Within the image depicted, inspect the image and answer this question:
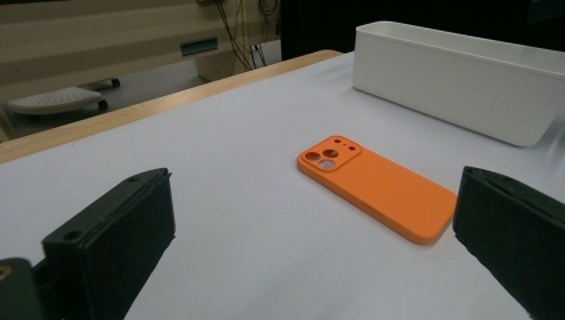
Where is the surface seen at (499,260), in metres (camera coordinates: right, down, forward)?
(0.056, 0.026, 0.075)

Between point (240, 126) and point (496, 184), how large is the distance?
1.098 ft

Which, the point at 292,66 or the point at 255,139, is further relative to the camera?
the point at 292,66

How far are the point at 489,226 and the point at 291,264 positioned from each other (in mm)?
164

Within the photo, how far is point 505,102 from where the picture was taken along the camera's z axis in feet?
1.101

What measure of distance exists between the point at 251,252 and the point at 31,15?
132.9 cm

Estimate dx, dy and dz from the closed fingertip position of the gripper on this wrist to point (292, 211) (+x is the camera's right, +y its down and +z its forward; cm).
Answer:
(-0.1, 3.9, 15.1)

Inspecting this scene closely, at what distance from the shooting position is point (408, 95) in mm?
416

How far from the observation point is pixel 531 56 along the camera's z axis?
37.0 cm

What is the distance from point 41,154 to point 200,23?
1302 mm

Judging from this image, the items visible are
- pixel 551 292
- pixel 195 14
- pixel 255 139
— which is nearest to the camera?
pixel 551 292

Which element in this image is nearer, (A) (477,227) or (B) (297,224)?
(A) (477,227)

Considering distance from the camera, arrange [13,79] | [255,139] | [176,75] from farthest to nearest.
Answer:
1. [176,75]
2. [13,79]
3. [255,139]

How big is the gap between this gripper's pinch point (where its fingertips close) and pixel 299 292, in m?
0.123

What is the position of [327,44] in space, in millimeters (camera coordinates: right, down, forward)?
(200, -521, 1304)

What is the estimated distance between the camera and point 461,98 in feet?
1.205

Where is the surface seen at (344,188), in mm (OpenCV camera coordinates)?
(58, 27, 274)

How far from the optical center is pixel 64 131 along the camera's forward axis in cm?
39.9

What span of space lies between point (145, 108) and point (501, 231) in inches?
19.09

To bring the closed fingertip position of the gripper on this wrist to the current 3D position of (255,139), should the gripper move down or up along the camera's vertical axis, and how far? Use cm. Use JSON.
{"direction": "up", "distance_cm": 3.3}

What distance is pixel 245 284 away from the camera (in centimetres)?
20.6

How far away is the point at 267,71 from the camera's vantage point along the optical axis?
1.881 ft

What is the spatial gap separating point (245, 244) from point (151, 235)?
166 millimetres

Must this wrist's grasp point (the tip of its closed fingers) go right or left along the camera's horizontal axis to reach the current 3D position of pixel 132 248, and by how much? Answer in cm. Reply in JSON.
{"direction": "left", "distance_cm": 4.5}

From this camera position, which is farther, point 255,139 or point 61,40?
point 61,40

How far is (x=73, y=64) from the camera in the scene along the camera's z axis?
1183 mm

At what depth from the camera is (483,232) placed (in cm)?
7.9
